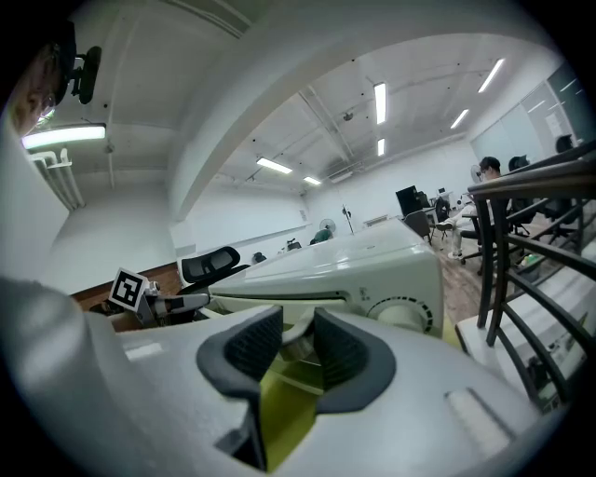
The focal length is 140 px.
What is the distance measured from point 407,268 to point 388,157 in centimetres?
630.9

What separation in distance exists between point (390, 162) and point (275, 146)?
442.5 centimetres

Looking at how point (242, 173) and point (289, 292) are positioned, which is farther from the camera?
point (242, 173)

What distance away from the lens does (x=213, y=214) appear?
2.930 m

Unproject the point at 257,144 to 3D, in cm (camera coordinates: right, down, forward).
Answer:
(-96.0, -212.2, 281.6)

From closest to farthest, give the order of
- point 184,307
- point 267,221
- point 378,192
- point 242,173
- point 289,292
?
point 289,292
point 184,307
point 242,173
point 267,221
point 378,192

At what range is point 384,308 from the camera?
0.306 feet

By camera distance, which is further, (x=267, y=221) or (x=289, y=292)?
(x=267, y=221)

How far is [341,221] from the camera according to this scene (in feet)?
19.059

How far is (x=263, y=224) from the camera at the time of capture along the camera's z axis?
4098 mm

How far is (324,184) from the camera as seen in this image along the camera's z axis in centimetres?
590.6

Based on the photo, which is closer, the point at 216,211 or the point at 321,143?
the point at 216,211

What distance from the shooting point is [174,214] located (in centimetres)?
203.3

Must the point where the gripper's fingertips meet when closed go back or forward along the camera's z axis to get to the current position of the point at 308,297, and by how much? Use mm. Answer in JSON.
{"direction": "forward", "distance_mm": 28}

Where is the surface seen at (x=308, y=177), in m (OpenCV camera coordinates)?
(0.323, -2.038, 4.569)

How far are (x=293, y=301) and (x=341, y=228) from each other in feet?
19.683

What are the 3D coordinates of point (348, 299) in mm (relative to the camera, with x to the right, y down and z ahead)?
(44, 55, 114)

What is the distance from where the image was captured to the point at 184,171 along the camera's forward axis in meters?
1.546

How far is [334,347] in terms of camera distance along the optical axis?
0.242 ft

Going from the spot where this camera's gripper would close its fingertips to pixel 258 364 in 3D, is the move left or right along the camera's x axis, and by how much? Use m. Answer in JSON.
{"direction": "left", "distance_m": 0.019}

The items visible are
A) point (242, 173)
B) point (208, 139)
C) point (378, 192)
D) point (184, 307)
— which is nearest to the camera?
point (184, 307)

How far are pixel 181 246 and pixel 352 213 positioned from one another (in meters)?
5.661

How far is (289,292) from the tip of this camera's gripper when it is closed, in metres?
0.043

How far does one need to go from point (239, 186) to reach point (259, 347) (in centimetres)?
427.4

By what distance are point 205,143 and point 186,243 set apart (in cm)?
188.4

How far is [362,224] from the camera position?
17.657 feet

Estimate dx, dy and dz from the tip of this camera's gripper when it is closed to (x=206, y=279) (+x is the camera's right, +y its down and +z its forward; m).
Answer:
(-0.525, 0.187, 0.593)
